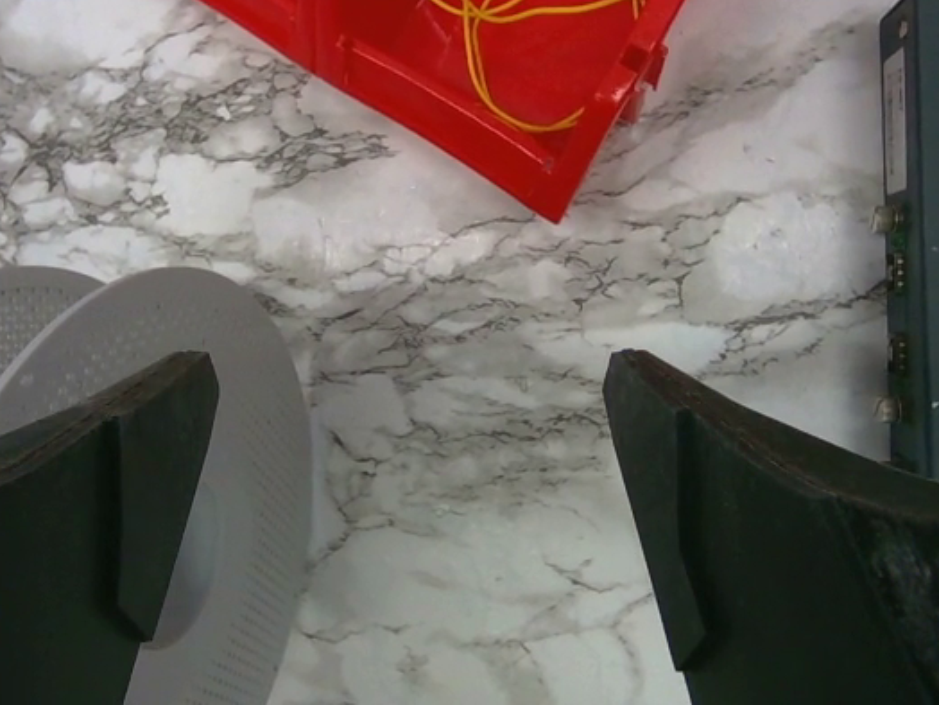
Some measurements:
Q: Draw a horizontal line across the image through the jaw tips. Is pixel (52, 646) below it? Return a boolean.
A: True.
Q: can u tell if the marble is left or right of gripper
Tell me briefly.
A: Left, as far as I can tell.
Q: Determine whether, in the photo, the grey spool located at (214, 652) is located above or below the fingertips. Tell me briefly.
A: The grey spool located at (214, 652) appears below the fingertips in the photo.
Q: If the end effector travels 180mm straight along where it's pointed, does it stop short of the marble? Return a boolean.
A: True
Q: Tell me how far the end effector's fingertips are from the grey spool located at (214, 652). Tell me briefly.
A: About 176mm from the grey spool located at (214, 652).
